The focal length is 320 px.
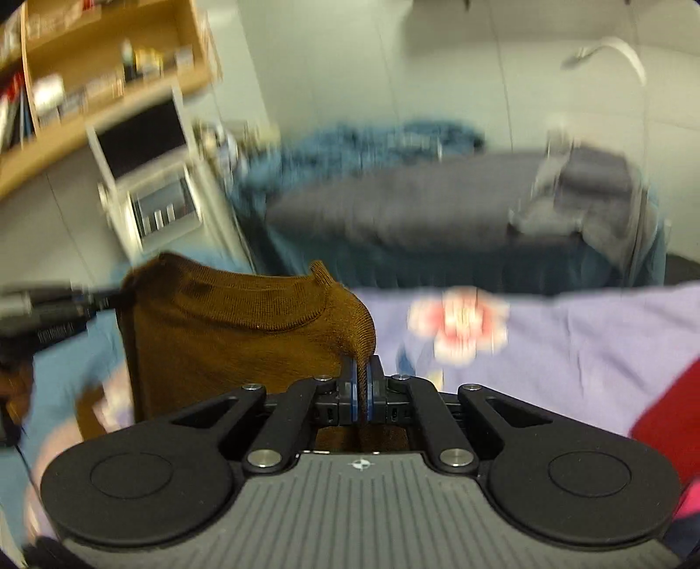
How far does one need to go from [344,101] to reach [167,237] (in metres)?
1.324

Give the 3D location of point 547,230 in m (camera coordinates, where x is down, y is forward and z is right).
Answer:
(-0.111, 0.599, 0.391)

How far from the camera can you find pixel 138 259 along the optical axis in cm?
84.7

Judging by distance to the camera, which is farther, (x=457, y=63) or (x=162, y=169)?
(x=457, y=63)

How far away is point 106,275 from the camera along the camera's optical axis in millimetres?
1087

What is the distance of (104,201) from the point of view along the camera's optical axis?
832mm

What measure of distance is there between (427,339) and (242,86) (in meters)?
2.424

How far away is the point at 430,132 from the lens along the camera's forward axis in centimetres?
129.6

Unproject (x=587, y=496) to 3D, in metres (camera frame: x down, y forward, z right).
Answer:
(0.037, 0.037, 0.040)

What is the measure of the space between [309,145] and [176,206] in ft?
2.430

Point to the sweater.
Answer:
(228, 332)

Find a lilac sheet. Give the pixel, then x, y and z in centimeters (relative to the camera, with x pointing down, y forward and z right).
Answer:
[568,350], at (9.2, 37.4, 28.5)

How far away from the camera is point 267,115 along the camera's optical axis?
223.1 cm

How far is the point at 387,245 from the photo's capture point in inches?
38.21

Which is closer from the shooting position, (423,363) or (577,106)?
(423,363)

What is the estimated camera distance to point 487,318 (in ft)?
1.564

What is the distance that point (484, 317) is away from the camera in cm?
48.0

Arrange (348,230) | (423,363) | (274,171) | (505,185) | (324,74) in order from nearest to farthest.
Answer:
(423,363) → (505,185) → (348,230) → (274,171) → (324,74)

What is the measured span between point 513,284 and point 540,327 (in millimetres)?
338
